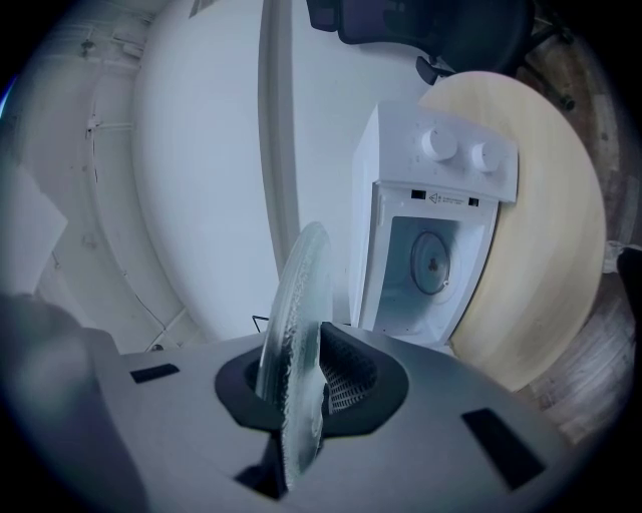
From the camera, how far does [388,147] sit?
13.6 cm

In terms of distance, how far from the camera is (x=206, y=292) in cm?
132.9

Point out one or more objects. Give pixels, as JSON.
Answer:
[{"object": "plate", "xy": [299, 302]}]

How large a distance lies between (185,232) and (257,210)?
0.78 meters

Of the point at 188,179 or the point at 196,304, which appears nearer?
the point at 188,179

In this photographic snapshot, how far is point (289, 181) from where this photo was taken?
2.876 feet

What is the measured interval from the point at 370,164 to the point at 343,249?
881 millimetres

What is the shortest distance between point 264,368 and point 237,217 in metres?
1.03

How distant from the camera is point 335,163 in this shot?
0.80 meters

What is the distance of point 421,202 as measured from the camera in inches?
7.21

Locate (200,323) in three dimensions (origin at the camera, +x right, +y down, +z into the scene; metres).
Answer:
(-1.758, 1.000, 1.726)

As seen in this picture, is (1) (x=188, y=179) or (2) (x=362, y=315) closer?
(2) (x=362, y=315)

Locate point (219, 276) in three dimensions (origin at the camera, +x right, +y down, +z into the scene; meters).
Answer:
(-0.904, 0.194, 1.178)

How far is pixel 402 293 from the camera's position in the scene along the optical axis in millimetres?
477

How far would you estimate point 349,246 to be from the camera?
103.8 centimetres

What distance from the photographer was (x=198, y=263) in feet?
3.77

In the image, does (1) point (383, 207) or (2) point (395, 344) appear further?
(1) point (383, 207)

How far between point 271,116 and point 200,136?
486 millimetres
